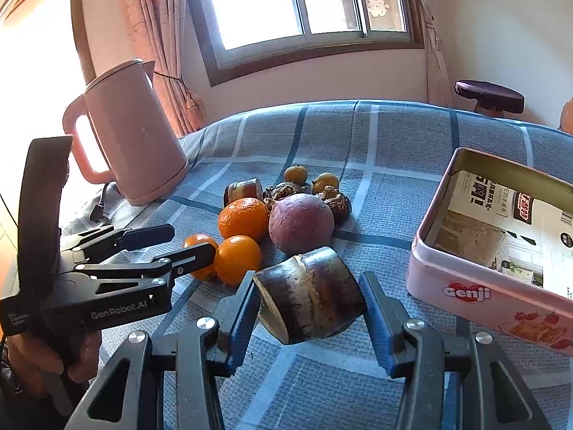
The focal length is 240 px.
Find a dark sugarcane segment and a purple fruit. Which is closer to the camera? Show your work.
Dark sugarcane segment: at (310, 296), depth: about 9.2 cm
Purple fruit: at (302, 221), depth: about 16.4 cm
Compare the depths: 9.2 < 16.4
Answer: dark sugarcane segment
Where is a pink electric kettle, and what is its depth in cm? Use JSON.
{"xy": [138, 142], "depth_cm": 29.7}
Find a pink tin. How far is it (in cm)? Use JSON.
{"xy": [479, 294], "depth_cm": 10.7}
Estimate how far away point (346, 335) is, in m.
0.137
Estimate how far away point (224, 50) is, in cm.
92.1
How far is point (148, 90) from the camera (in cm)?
28.7
